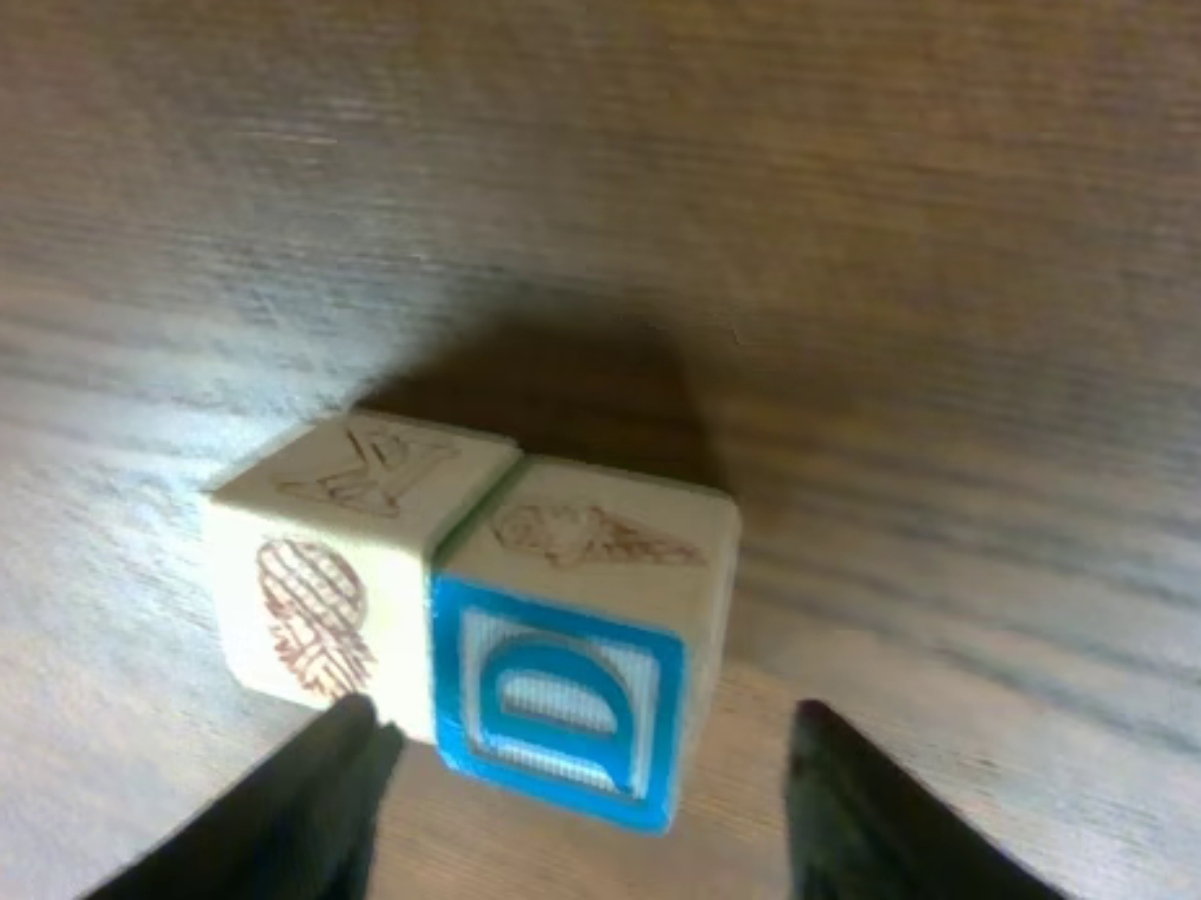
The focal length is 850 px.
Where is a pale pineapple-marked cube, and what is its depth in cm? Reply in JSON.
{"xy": [330, 522], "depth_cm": 9.6}
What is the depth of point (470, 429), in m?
0.120
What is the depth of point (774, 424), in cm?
10.4
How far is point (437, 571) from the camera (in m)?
0.091
